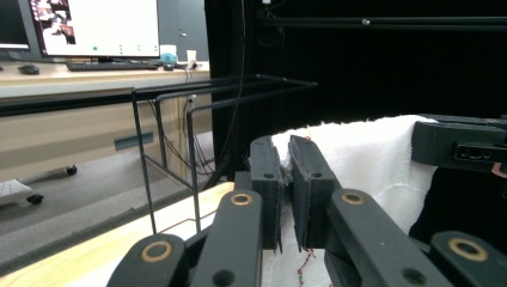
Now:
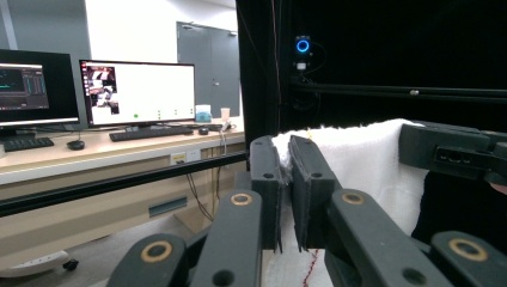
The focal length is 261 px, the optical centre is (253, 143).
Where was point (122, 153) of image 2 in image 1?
[82, 81]
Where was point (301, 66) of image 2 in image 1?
[267, 0]
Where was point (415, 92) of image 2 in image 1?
[366, 22]
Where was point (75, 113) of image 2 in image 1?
[24, 39]
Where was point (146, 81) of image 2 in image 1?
[104, 11]
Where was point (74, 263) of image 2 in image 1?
[39, 198]
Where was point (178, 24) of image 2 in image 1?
out of view
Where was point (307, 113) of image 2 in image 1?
[271, 49]
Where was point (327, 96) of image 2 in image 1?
[290, 31]
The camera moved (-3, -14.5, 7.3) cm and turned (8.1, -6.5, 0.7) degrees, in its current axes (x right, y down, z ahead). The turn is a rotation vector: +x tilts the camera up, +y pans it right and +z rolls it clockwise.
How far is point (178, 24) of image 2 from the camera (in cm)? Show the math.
Match in image 1: out of view, so can't triangulate
Depth by eye ≈ 404.0 cm
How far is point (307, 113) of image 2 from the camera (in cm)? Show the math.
Match in image 1: (271, 49)
Lens distortion: small
Without the rotation = (271, 49) rotated by (-8.1, 6.5, -0.7) degrees = (299, 88)
Parallax in y = 88 − 113 = -25 px
Pixels from centre = 88 − 143 = -55 px
Depth = (focal length × move down − pixels from centre × move ahead) / parallax = (261 × (-14.5) − (-55) × 7.3) / (-25) = (-3784.5 − (-401.5)) / (-25) = -3383 / (-25) = 135.3 cm
